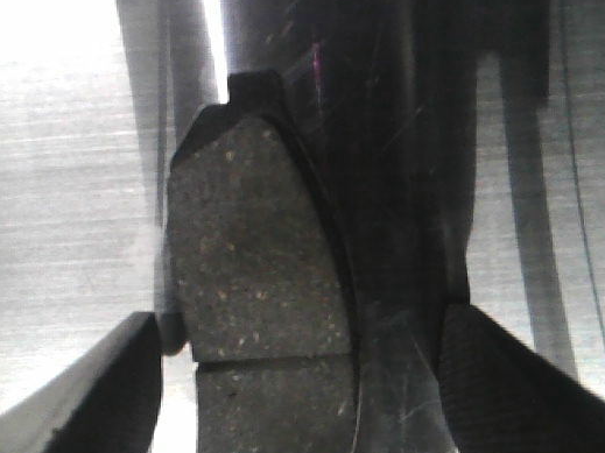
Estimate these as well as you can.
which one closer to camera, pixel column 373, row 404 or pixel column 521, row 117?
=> pixel column 521, row 117
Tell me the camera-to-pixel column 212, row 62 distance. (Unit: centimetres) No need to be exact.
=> about 12 centimeters
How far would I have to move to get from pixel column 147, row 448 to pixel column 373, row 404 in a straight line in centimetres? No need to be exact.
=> about 5 centimeters
